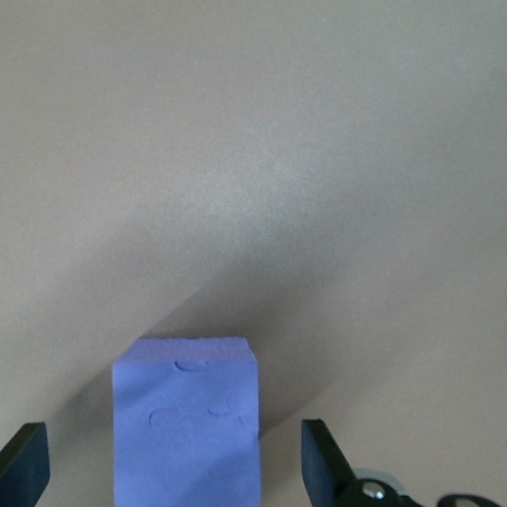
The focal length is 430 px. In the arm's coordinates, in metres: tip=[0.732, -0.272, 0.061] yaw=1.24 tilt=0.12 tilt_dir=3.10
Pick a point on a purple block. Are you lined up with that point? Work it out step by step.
Purple block: pixel (187, 423)
Spot straight below the gripper: (178, 416)
Offset right in the image ≈ 0.004 m
Offset up in the image ≈ -0.003 m
Image right, in the arm's axes = (cos(yaw), sin(yaw)) = (cos(1.24), sin(1.24)) = (0.325, 0.946)
Image up, in the arm's axes = (-sin(yaw), cos(yaw)) = (-0.946, 0.325)
Move = offset right * image right + offset up * image up = 0.004 * (0.325, 0.946) + (-0.003) * (-0.946, 0.325) = (0.004, 0.003) m
Goal = tip + move = (0.732, -0.272) + (0.004, 0.003) = (0.736, -0.269) m
Length of the move = sqrt(0.004^2 + 0.003^2) = 0.005 m
Lined up (within 0.02 m)? 0.005 < 0.02, so yes
